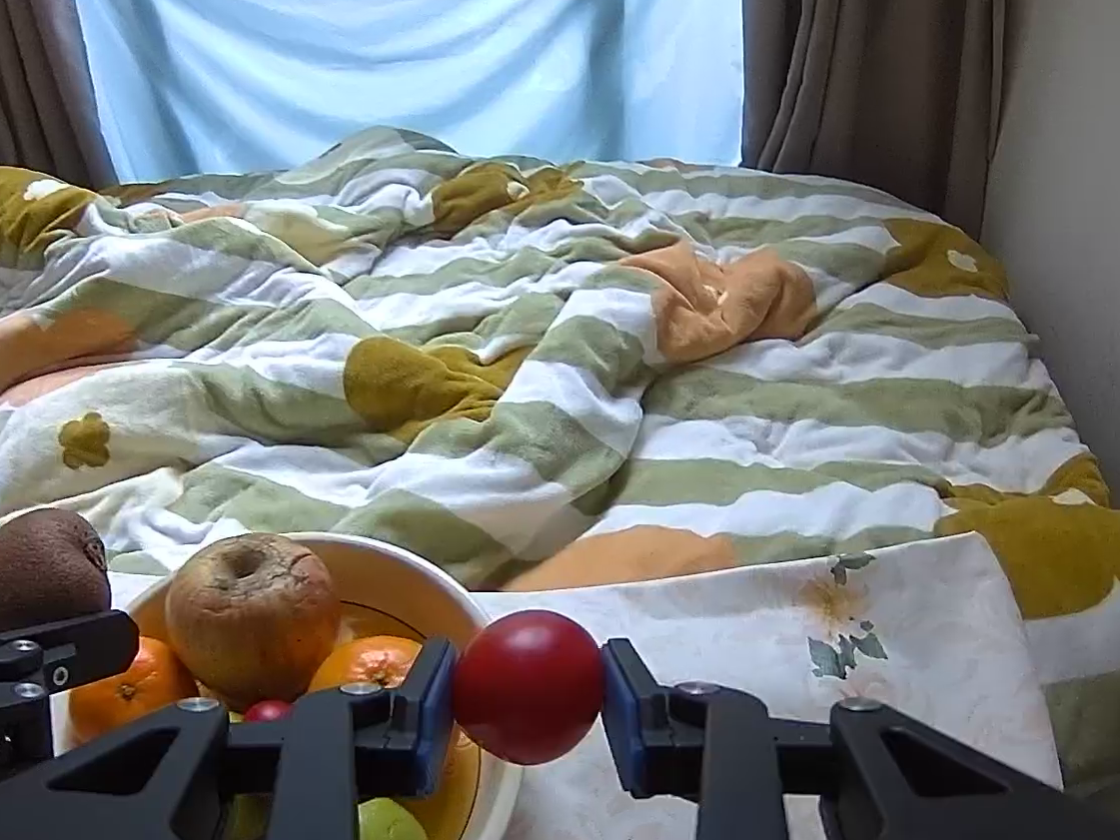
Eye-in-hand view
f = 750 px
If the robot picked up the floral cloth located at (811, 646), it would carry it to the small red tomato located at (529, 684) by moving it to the left in the frame.
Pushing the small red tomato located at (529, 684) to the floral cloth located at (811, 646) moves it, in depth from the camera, farther
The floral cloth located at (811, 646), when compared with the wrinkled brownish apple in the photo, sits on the right.
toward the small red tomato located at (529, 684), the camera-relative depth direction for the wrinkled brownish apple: closer
